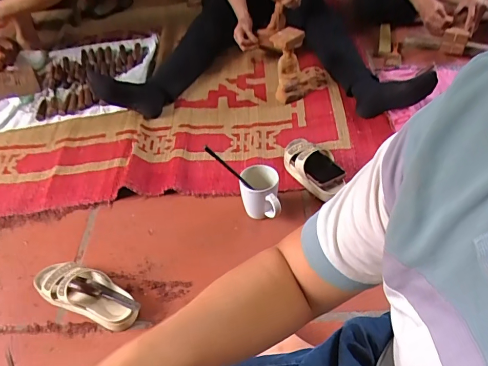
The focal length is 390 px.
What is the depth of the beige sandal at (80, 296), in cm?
77.5
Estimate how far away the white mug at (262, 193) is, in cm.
89.1
